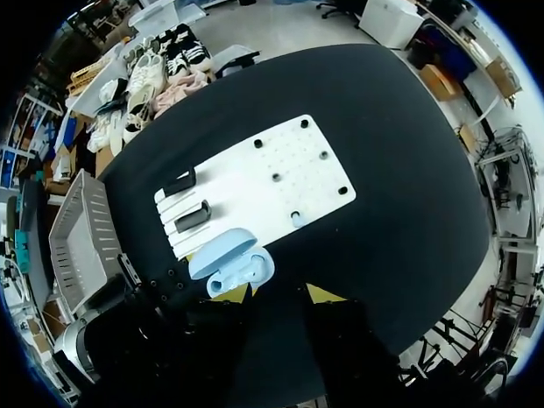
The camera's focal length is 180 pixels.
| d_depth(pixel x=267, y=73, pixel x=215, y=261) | 20.1 cm. |
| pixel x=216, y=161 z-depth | 27.7 cm. |
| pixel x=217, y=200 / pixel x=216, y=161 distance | 6.2 cm. |
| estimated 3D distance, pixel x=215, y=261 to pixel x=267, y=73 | 35.6 cm. |
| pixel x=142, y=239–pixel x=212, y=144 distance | 21.7 cm. |
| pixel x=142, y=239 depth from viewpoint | 28.0 cm. |
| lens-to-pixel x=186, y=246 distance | 26.7 cm. |
